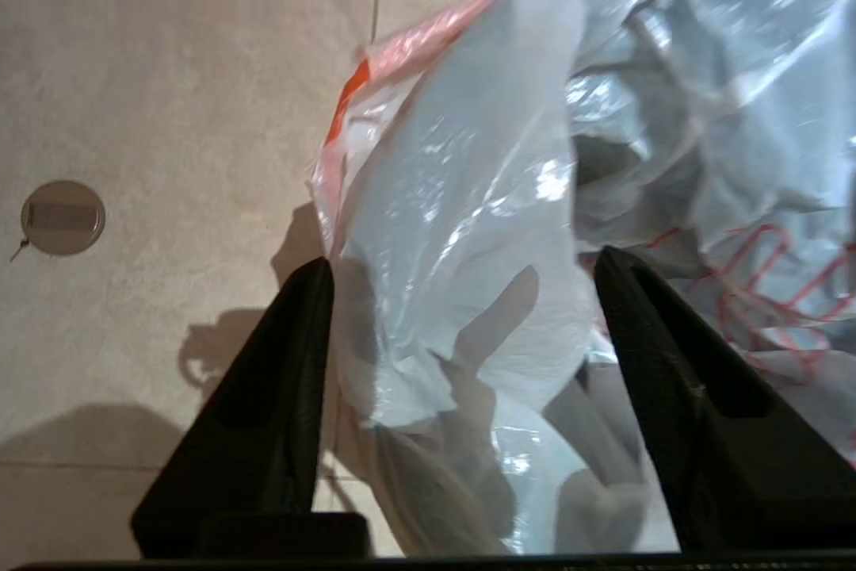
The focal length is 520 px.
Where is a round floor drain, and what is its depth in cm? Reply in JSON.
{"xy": [61, 217], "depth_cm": 39.7}
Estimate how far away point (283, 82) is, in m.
0.437
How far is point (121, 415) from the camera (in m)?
0.385
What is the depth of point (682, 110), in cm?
18.3
